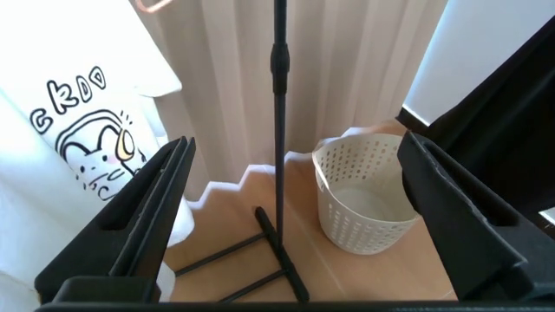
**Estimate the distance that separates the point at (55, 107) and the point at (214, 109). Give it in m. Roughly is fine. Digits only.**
0.65

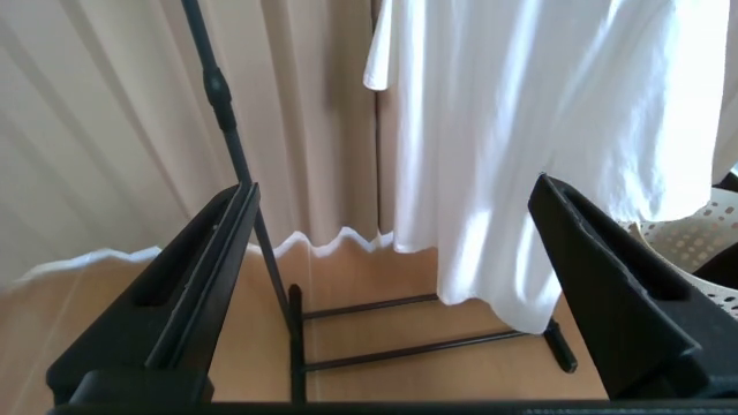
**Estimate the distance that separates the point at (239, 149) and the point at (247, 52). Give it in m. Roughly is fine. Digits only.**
0.40

